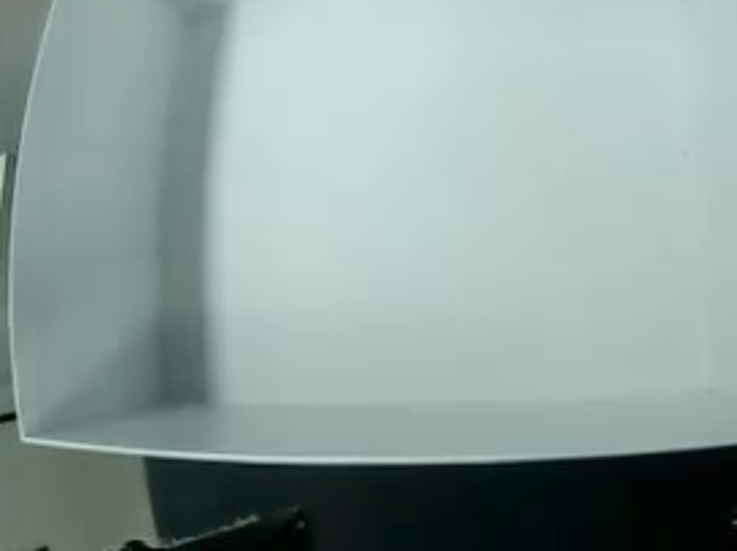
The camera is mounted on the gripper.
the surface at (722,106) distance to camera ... 26.3cm
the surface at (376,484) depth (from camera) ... 34.5cm
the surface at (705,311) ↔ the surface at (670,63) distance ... 16.6cm
